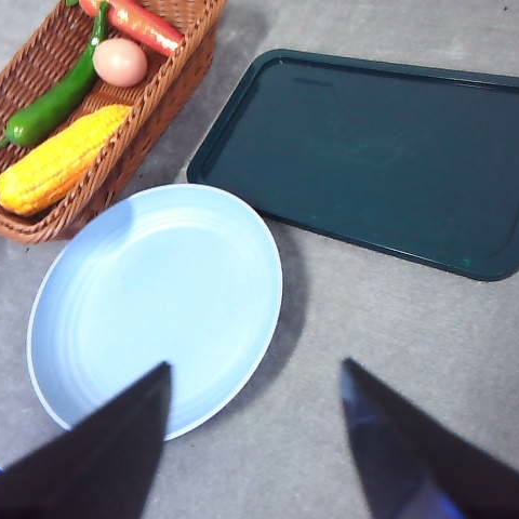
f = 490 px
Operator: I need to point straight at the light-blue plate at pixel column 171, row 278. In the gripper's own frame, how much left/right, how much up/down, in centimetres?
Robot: 6.6 centimetres left, 8.0 centimetres down.
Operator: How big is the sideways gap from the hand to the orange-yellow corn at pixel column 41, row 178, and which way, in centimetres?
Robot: 17.5 centimetres left.
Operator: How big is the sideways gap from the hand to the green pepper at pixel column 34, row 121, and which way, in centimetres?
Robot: 21.1 centimetres left.
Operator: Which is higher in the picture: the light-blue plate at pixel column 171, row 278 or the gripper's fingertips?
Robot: The light-blue plate at pixel column 171, row 278.
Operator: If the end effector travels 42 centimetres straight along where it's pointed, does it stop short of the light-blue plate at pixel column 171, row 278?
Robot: No.
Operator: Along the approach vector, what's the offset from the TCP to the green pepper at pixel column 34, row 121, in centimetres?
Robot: 37.9 centimetres.
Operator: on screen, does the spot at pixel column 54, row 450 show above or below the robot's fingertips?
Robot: Below.
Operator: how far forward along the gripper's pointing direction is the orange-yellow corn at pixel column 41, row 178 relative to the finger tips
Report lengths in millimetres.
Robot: 293 millimetres.
